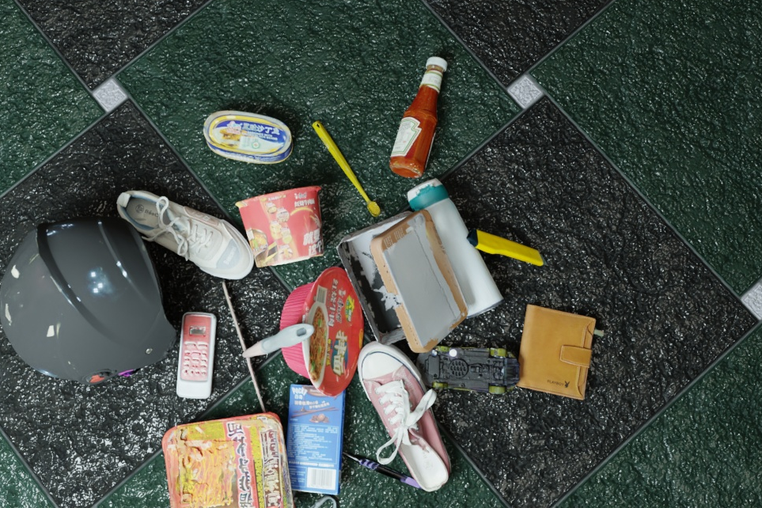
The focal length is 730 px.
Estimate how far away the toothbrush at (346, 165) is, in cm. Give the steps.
Opposite edges: (314, 121), (378, 215)
Actual size across the line of sight ≈ 18.9 cm
Size in pixels = √((378 − 314)² + (215 − 121)²) = 114 px
Distance = focal length × actual size / size in pixels = 730 × 18.9 / 114 = 121.0 cm
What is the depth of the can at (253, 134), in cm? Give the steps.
Opposite edges: (203, 129), (292, 144)
Actual size across the line of sight ≈ 15.0 cm
Size in pixels = √((292 − 203)² + (144 − 129)²) = 90 px
Distance = focal length × actual size / size in pixels = 730 × 15.0 / 90 = 121.7 cm
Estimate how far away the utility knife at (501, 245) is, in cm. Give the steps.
Opposite edges: (467, 236), (544, 261)
Actual size across the line of sight ≈ 12.8 cm
Size in pixels = √((544 − 467)² + (261 − 236)²) = 81 px
Distance = focal length × actual size / size in pixels = 730 × 12.8 / 81 = 115.4 cm
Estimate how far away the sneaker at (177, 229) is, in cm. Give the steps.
Opposite edges: (121, 193), (252, 268)
Actual size across the line of sight ≈ 24.2 cm
Size in pixels = √((252 − 121)² + (268 − 193)²) = 151 px
Distance = focal length × actual size / size in pixels = 730 × 24.2 / 151 = 117.0 cm
